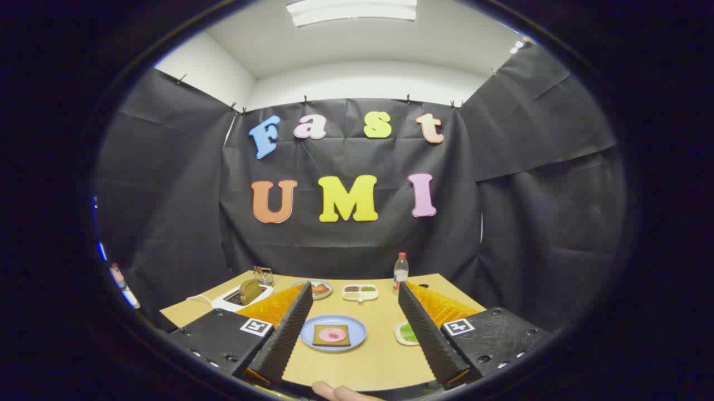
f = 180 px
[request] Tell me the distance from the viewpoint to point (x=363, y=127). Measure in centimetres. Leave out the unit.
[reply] 112.1
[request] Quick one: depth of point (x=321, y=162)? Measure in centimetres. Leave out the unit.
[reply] 108.9
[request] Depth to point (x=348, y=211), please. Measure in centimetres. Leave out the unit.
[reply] 107.7
